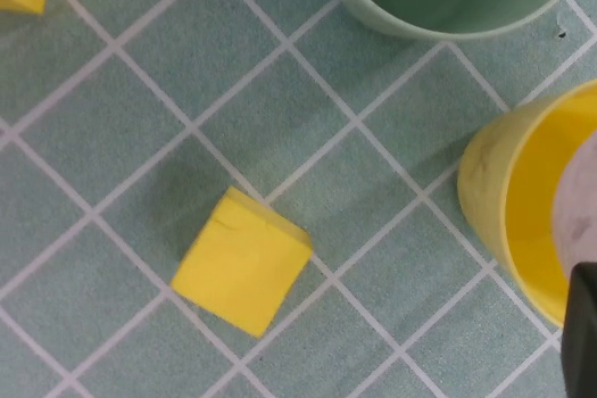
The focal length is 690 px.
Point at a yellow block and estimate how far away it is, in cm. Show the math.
Position in the image: (239, 271)
Edge pixels: (198, 236), (288, 290)
Span in the image = √((288 - 198)² + (290 - 236)²) = 105 px
Real span ≈ 3.5 cm
Distance = focal length × real span / span in the image = 690 × 3.5 / 105 = 23.0 cm
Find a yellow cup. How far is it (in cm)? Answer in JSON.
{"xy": [516, 157], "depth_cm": 19.7}
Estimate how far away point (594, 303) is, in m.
0.10
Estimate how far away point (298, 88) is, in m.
0.27
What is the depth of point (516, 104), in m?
0.29
